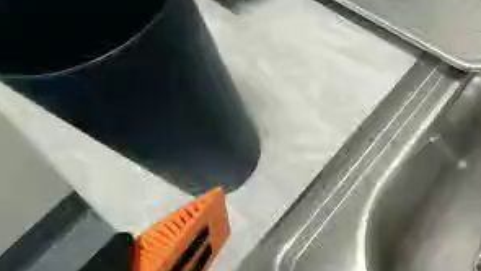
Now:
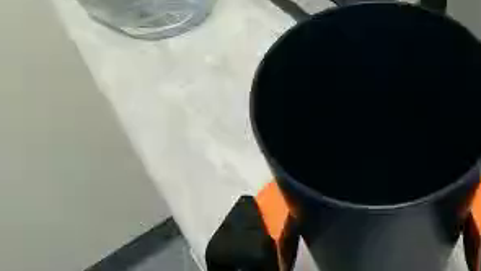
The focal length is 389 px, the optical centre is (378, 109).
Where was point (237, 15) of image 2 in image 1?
out of view
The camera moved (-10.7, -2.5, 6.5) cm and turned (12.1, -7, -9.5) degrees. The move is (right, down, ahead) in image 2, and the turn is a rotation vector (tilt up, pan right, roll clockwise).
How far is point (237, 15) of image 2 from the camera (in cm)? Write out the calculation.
Match in image 1: out of view, so can't triangulate
Depth by eye ≈ 45.0 cm
